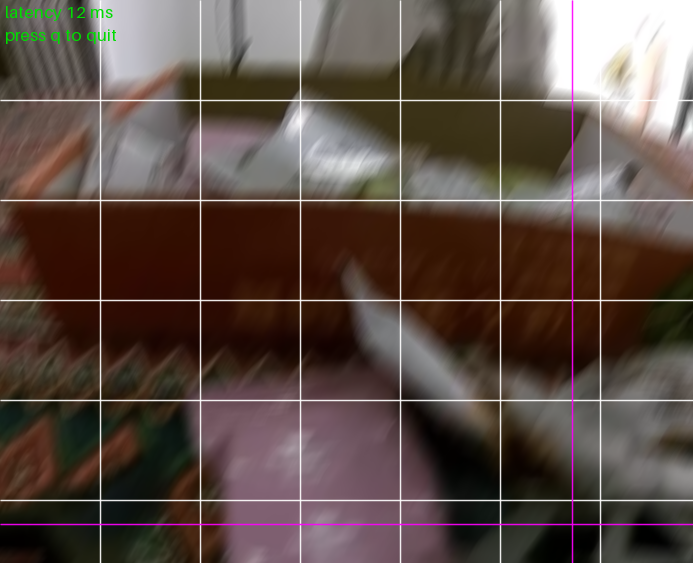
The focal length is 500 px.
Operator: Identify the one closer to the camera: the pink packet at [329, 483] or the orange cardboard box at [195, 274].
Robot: the pink packet
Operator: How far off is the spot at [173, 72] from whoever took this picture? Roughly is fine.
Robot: 338 mm
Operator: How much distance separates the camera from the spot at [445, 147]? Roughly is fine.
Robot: 382 mm
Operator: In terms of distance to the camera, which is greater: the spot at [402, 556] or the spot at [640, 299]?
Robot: the spot at [640, 299]
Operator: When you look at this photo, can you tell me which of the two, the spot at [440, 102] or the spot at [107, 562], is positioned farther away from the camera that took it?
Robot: the spot at [440, 102]
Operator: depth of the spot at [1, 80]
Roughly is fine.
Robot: 657 mm
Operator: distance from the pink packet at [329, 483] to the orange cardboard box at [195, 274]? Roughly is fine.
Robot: 93 mm
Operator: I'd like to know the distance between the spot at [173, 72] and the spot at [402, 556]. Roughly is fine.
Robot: 351 mm
